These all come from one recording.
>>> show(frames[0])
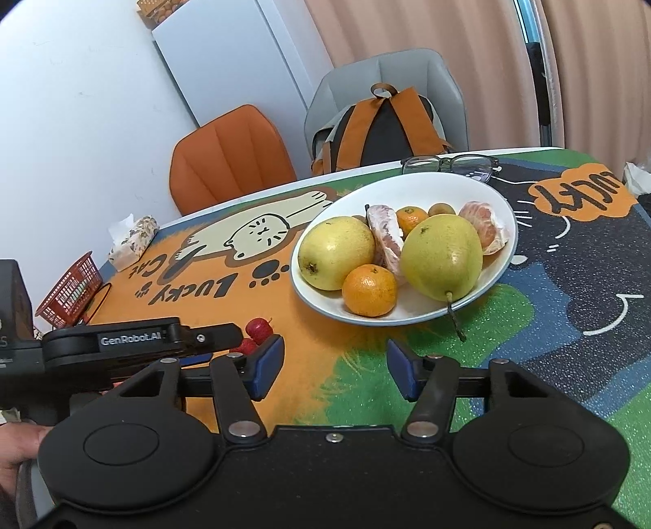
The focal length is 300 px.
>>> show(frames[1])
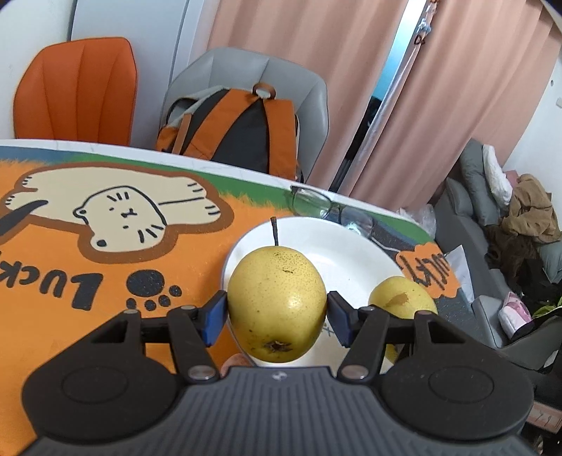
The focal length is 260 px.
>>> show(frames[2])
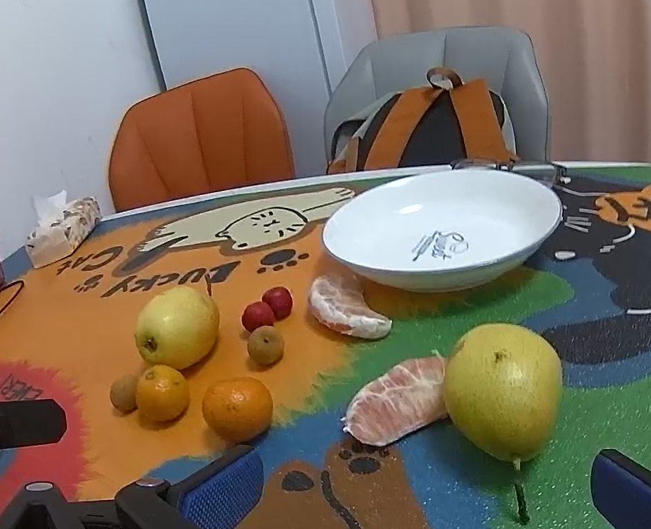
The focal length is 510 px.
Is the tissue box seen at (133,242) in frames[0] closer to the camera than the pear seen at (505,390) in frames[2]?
no
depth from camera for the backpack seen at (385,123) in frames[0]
approx. 66.3 centimeters
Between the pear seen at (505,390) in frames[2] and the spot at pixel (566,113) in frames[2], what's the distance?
approx. 156.9 centimeters
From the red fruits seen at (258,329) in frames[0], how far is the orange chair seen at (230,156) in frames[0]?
approx. 99.4 centimeters
